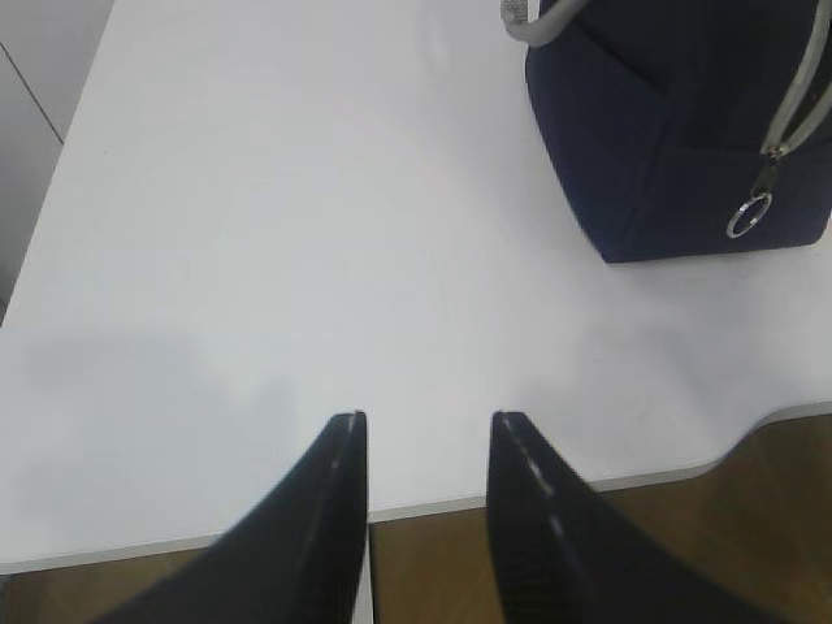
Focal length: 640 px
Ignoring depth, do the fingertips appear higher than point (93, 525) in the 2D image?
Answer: Yes.
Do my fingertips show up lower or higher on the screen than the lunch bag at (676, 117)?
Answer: Lower.
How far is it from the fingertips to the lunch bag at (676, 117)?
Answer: Roughly 268 millimeters.
